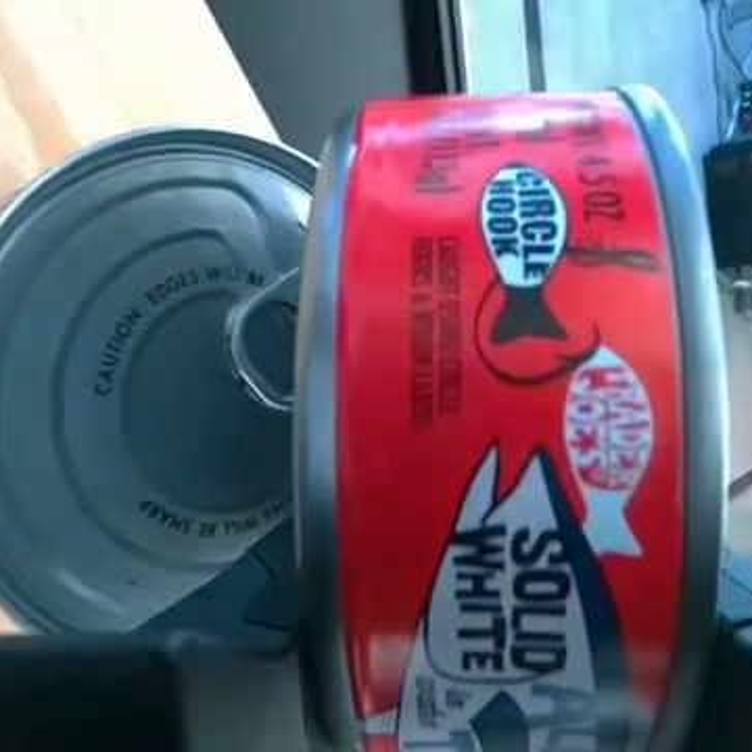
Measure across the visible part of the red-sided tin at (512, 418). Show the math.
Physical size ≈ 3.8 cm
Opposite edges: (295, 421), (725, 417)
Size in pixels = √((725 - 295)² + (421 - 417)²) = 430 px
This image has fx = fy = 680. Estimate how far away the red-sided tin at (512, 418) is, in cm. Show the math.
Depth = focal length · physical size / size in pixels = 680 · 3.8 / 430 = 6.0 cm
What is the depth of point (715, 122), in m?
2.78
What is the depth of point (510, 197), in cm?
6.6
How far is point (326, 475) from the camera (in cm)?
6.0
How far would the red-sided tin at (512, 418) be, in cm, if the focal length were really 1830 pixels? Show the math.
Depth = focal length · physical size / size in pixels = 1830 · 3.8 / 430 = 16.2 cm
